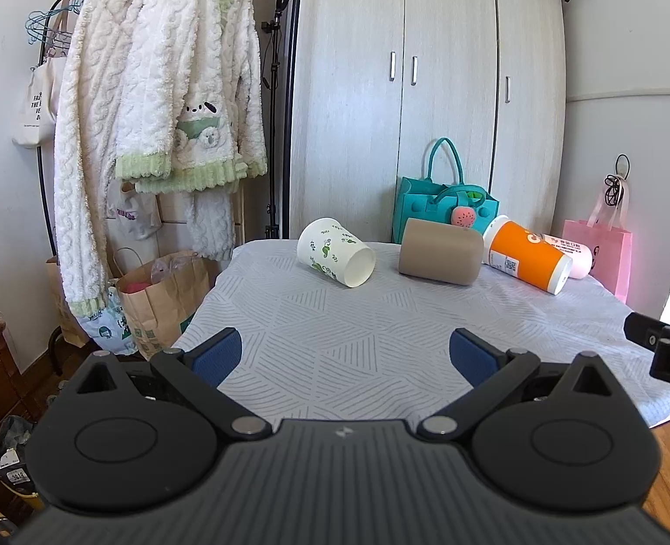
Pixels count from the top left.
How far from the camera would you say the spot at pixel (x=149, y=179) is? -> 59.1 cm
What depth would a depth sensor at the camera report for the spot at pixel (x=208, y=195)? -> 94.3 cm
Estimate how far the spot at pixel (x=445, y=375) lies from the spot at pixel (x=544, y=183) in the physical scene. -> 115.9 cm
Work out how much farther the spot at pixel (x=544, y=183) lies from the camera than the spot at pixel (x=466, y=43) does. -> 22.1 cm
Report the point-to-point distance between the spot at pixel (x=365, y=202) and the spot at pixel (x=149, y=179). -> 65.7 cm
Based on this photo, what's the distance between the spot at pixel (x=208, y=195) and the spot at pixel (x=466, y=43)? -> 99.1 cm
